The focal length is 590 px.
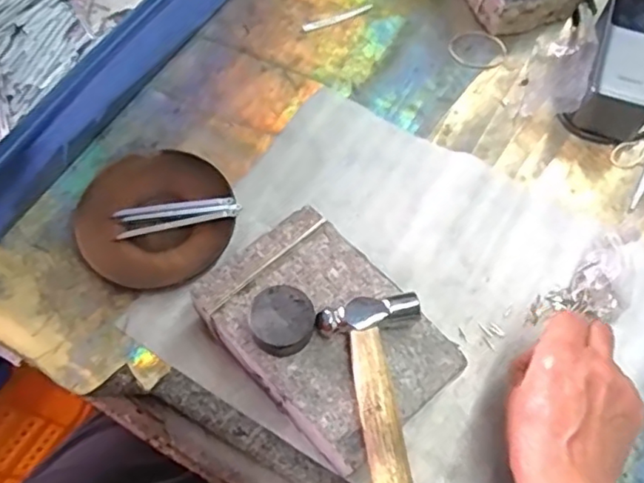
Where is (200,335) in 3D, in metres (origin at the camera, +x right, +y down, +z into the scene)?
(-0.087, 0.067, 0.424)

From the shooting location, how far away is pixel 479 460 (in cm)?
39.1

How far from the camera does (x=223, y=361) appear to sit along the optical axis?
0.42 m

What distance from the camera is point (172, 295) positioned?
43.2 cm

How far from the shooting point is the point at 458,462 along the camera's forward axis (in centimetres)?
39.0

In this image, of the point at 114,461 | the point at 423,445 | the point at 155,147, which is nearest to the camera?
the point at 423,445

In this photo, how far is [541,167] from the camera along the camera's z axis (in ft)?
1.62

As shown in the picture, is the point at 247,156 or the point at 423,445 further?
the point at 247,156

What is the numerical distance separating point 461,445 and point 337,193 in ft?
0.68

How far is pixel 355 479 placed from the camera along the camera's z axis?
0.38 metres

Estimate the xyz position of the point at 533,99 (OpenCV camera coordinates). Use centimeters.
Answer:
(18.5, -12.4, 51.8)

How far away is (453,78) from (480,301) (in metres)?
0.21

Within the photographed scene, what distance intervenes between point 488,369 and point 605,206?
0.17 meters

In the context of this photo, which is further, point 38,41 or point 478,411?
point 38,41

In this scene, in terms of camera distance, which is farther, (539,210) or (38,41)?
(38,41)

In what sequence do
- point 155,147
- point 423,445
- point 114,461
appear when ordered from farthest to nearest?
point 155,147 > point 114,461 > point 423,445

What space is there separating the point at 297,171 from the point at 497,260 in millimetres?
172

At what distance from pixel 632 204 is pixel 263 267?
1.024 feet

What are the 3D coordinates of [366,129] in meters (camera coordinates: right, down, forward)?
(0.038, -0.094, 0.499)

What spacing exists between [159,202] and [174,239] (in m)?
0.03

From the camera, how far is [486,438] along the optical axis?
0.40m

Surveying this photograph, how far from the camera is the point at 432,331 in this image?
0.37 meters

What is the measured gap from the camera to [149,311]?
0.43 meters
